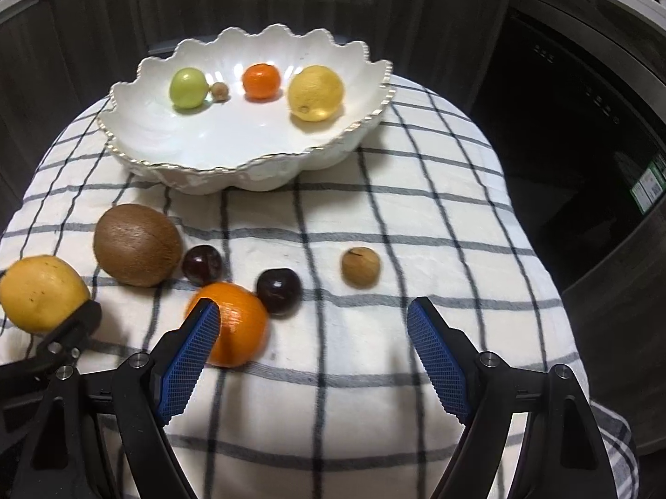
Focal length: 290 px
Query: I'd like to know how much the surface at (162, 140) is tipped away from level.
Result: 22°
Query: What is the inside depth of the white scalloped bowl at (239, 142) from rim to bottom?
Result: 6.1 cm
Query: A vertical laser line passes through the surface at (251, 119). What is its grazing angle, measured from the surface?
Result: 87°
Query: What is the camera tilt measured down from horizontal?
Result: 58°
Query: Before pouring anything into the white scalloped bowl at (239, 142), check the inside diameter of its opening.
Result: 27.4 cm
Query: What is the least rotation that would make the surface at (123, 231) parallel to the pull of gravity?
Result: 78°
